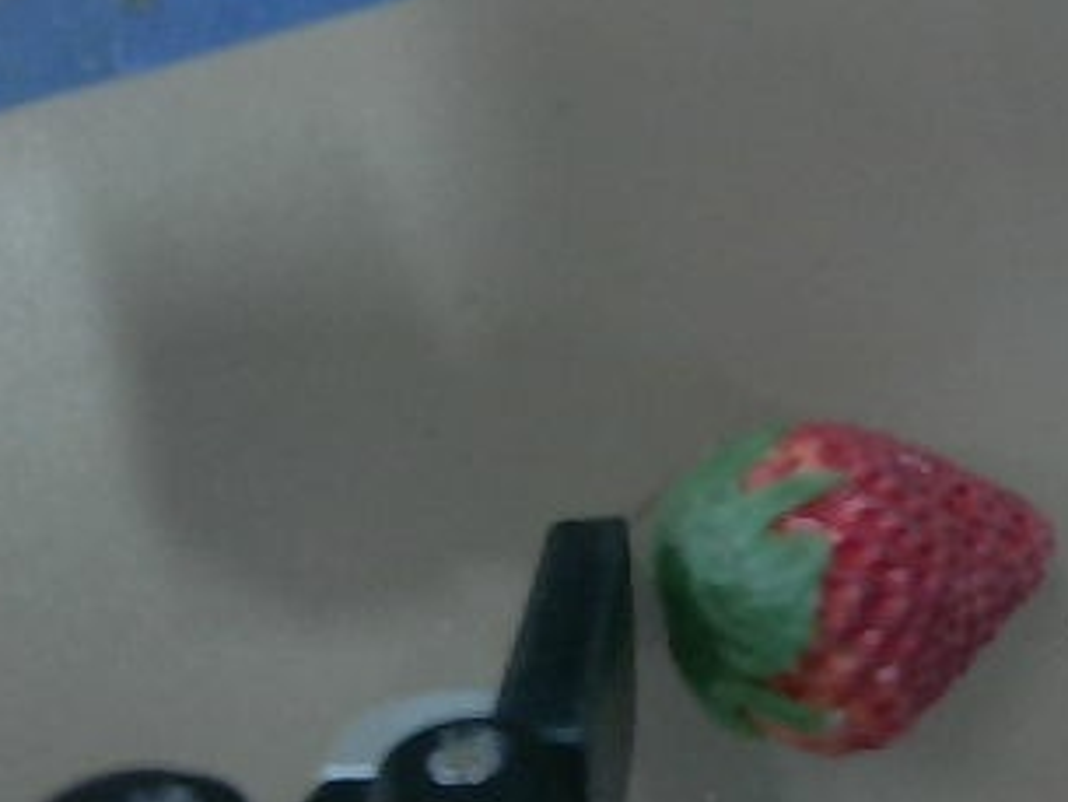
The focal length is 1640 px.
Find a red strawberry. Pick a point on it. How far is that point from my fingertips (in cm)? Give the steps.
Where the fingertips would meet: pixel (898, 611), depth ≈ 15.9 cm
Red strawberry: pixel (842, 569), depth ≈ 15.1 cm
Forward = object depth − fingertip depth = 15.1 − 15.9 = -0.8 cm
Right of the fingertips ≈ -0.6 cm
Down from the fingertips ≈ -0.6 cm
Straight-line distance = √(forward² + right² + down²) = √((-0.8)² + (-0.6)² + (-0.6)²) = 1.2 cm
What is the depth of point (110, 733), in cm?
15.4
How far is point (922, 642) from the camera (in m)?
0.153
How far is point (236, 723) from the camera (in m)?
0.158
